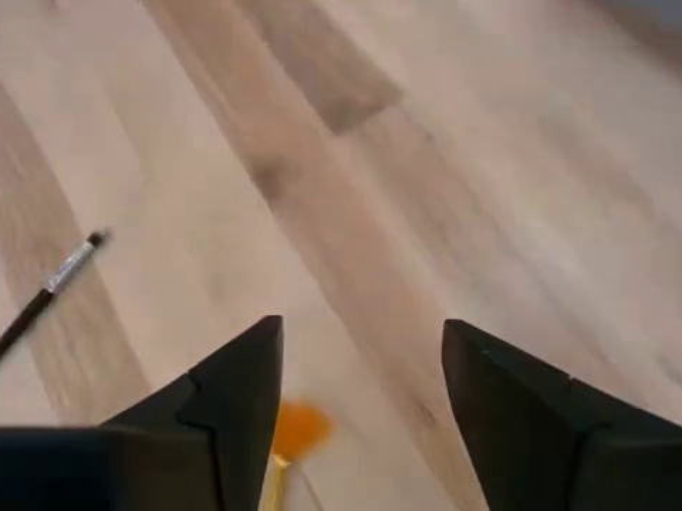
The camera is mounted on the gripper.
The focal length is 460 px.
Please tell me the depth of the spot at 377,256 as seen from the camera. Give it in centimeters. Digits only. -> 20.0
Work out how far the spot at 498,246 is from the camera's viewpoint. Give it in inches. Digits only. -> 7.6
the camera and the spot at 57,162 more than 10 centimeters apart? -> yes
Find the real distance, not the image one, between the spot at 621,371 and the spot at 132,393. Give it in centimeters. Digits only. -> 20.0
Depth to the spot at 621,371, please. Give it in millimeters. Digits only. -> 176
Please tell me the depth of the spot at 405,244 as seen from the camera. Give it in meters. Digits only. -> 0.200
